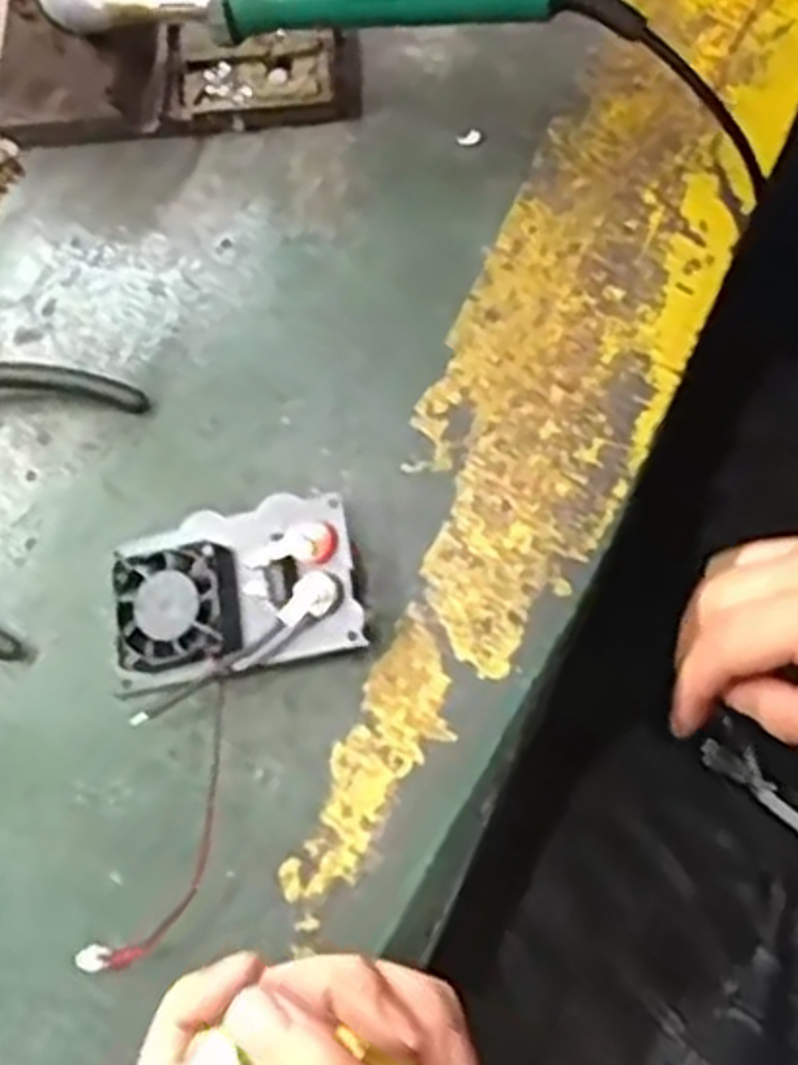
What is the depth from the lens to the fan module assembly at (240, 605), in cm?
42.8
